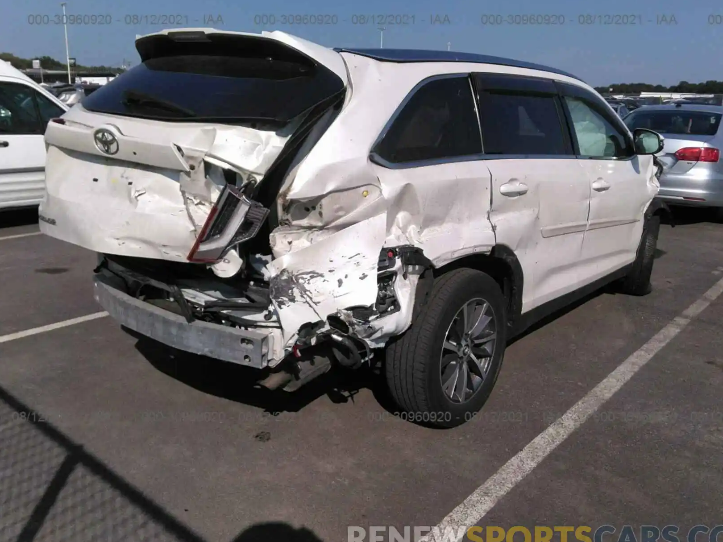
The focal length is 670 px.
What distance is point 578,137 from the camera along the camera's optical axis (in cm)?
469

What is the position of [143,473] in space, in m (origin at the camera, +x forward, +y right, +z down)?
(3.22, -1.04, 0.96)

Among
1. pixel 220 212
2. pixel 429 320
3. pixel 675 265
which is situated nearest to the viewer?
pixel 220 212

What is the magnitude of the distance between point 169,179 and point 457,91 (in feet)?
5.51

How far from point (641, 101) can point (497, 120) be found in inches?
1133

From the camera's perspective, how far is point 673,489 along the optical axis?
127 inches

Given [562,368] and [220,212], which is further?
[562,368]

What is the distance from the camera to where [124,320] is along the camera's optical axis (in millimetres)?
3440

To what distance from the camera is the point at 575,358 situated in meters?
4.76

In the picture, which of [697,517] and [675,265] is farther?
[675,265]

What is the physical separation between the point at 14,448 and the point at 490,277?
8.59 feet

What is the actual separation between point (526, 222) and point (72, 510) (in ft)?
9.10

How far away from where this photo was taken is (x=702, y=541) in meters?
2.87

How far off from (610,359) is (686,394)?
619 mm

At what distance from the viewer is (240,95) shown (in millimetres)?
3052

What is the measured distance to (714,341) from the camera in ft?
16.9

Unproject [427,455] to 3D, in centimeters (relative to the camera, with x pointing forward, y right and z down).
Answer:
(344, 34, 94)

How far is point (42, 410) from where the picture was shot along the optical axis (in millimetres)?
3774

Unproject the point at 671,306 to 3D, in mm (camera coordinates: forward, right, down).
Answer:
(5947, 2742, 315)

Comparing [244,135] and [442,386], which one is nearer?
[244,135]

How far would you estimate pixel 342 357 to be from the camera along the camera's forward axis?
3.10m

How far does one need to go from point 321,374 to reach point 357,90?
4.39 feet

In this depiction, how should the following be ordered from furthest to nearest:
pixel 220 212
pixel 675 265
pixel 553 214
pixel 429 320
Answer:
pixel 675 265 > pixel 553 214 > pixel 429 320 > pixel 220 212
